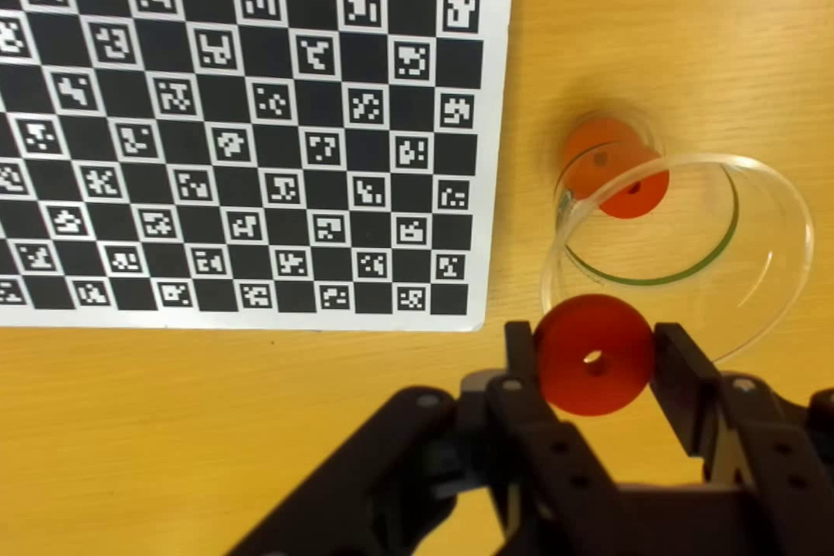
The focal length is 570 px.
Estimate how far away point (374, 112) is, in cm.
25.2
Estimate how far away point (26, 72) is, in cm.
23.3
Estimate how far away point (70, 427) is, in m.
0.368
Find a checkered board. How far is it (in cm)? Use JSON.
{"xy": [247, 141], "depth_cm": 25.4}
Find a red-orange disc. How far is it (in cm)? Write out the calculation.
Pixel: (594, 330)
Edges: (588, 295), (603, 414)
Size in pixels = sqrt((603 - 588)^2 + (414 - 295)^2) = 120 px
Actual size ≈ 3.7 cm
Distance from the camera = focal length * actual size / size in pixels = 570 * 3.7 / 120 = 17.6 cm
